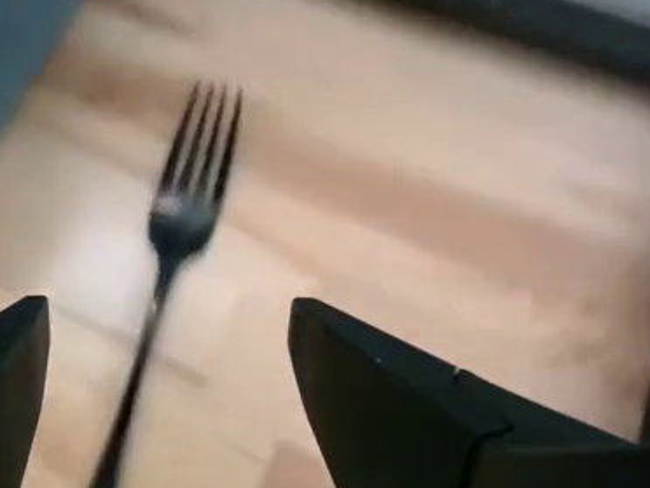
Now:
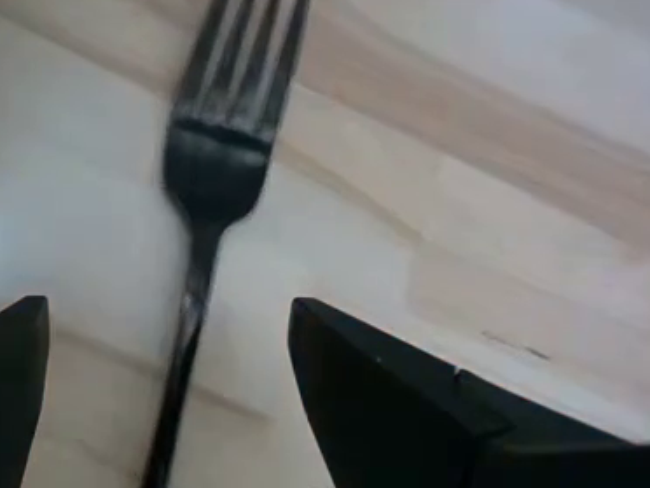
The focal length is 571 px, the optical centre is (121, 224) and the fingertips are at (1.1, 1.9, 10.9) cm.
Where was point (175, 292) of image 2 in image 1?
[148, 298]
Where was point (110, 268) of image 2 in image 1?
[111, 283]
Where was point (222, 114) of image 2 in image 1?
[188, 192]
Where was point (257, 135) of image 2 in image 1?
[210, 203]
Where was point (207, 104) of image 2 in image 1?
[178, 186]
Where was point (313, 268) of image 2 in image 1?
[242, 285]
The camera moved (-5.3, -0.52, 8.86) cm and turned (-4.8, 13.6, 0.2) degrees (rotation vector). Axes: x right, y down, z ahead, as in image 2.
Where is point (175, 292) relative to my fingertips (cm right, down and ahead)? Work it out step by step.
In image 1: (148, 298)
Lens distortion: small
With the camera's turn undone = (148, 298) rotated by (4.8, -13.6, -0.2) degrees = (12, 251)
Disparity in x = 12 - 175 = -163 px
Pixels from centre = 12 - 121 = -109 px
Depth = (focal length * move right - pixels from centre * move ahead) / disparity = (571 * (-5.3) - (-109) * 8.86) / (-163) = (-3026.3 - (-965.74)) / (-163) = -2060.56 / (-163) = 12.6 cm
Right of the camera = (x - centre x) * depth / focal length = (175 - 121) * 12.6 / 571 = 1.2 cm
Down from the camera = (y - centre y) * depth / focal length = (292 - 224) * 12.6 / 571 = 1.5 cm
Offset = (right, down, depth) - fingertips = (1.2, 1.5, 12.6) - (1.1, 1.9, 10.9) = (0.1, -0.4, 1.7) cm
Between the fingers? no
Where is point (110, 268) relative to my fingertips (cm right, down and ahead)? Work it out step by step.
In image 1: (111, 283)
Lens distortion: small
With the camera's turn undone = (111, 283) rotated by (4.8, -13.6, -0.2) degrees = (-27, 236)
Disparity in x = -27 - 110 = -137 px
Pixels from centre = -27 - 121 = -148 px
Depth = (focal length * move right - pixels from centre * move ahead) / disparity = (571 * (-5.3) - (-148) * 8.86) / (-137) = (-3026.3 - (-1311.28)) / (-137) = -1715.02 / (-137) = 12.5 cm
Right of the camera = (x - centre x) * depth / focal length = (110 - 121) * 12.5 / 571 = -0.2 cm
Down from the camera = (y - centre y) * depth / focal length = (268 - 224) * 12.5 / 571 = 1.0 cm
Offset = (right, down, depth) - fingertips = (-0.2, 1.0, 12.5) - (1.1, 1.9, 10.9) = (-1.3, -0.9, 1.6) cm
Between the fingers? no
